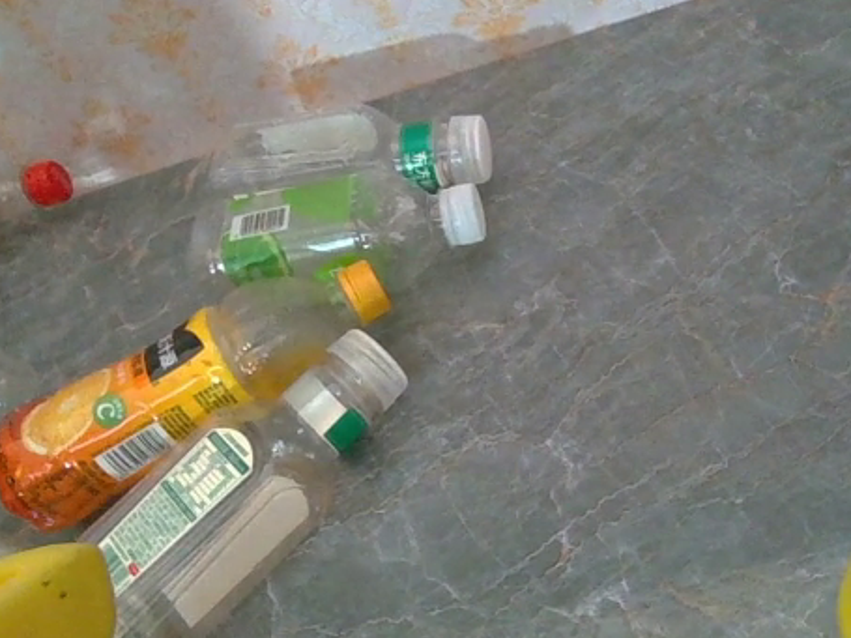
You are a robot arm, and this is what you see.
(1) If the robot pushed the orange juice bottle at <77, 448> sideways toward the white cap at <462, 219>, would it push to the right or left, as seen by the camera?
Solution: right
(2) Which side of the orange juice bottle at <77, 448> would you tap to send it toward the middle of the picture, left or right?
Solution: left
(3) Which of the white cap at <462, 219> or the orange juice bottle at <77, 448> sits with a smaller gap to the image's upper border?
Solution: the white cap
